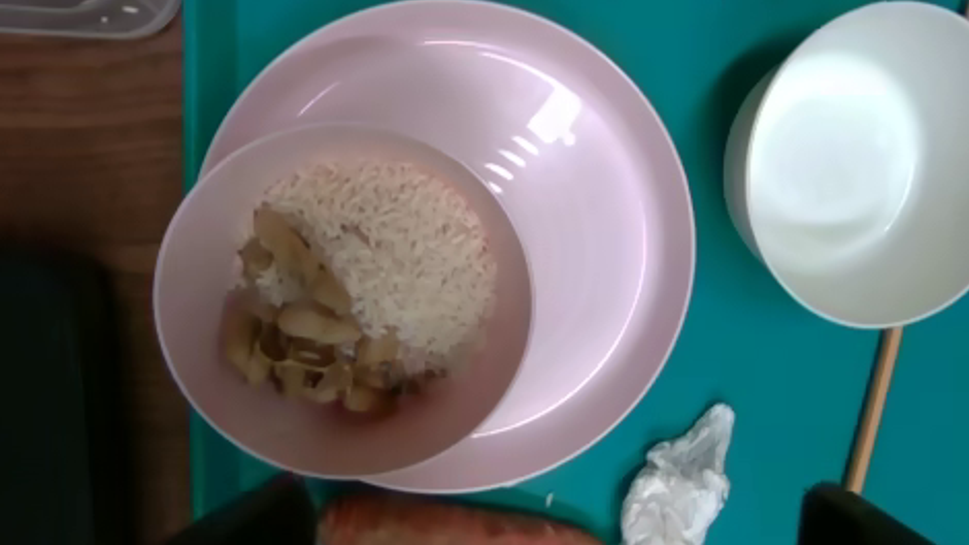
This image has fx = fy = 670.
Q1. How much up-down offset separates the pink plate @ x=448, y=71 from the TCP's approach line in the tool frame (cm)? Answer in a sentence.
A1. The vertical component of the pink plate @ x=448, y=71's offset from the gripper axis, in the wrist image, is 2.9 cm up.

Q2. How far away is the carrot @ x=380, y=527 from the hand's fingertips (cm)? Answer in a sentence.
A2. The carrot @ x=380, y=527 sits 18.8 cm from the gripper's fingertips.

Q3. Along the gripper's forward direction, how far do the fingertips have left to the pink plate @ x=448, y=71 (cm)? Answer in a sentence.
A3. The forward offset of the pink plate @ x=448, y=71 from the gripper's fingertips along the gripper's axis is 18.8 cm.

Q4. Is the pink plate @ x=448, y=71 to your left, gripper-wise?
A4. yes

